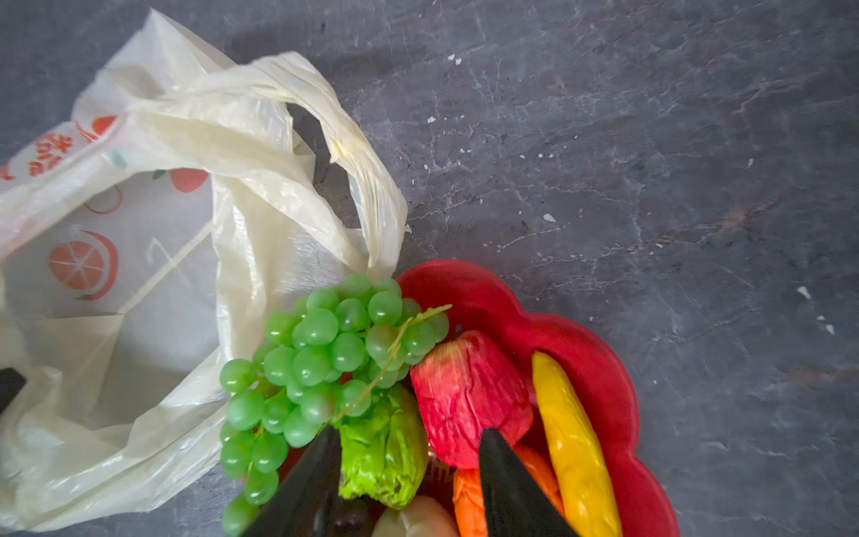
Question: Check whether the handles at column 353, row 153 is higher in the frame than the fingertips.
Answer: yes

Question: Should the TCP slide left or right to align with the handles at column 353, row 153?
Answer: left

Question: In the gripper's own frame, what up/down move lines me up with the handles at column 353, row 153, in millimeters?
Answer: 67 millimeters up

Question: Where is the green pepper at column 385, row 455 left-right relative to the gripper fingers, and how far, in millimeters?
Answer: 13 millimeters left

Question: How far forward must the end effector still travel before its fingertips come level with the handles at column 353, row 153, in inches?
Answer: 4.1 inches

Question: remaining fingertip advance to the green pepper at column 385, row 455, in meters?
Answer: 0.045 meters

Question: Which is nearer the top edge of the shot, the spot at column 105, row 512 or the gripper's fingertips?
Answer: the gripper's fingertips

